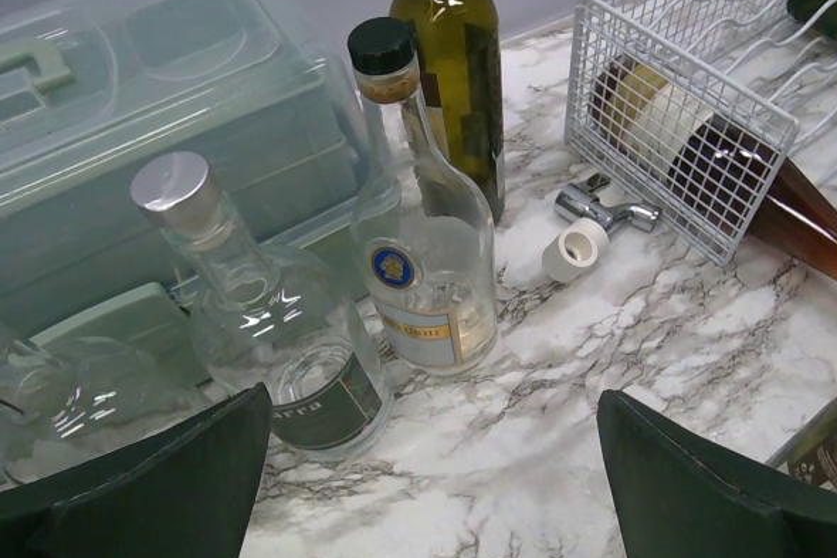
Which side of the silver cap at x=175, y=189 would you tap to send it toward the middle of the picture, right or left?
left
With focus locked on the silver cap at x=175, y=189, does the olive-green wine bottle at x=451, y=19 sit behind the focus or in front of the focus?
behind the focus
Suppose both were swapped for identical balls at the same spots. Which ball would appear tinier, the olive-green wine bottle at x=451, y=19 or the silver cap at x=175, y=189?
the olive-green wine bottle
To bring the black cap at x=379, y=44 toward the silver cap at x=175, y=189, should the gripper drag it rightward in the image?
no
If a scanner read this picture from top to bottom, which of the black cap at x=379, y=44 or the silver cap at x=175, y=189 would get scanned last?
the silver cap
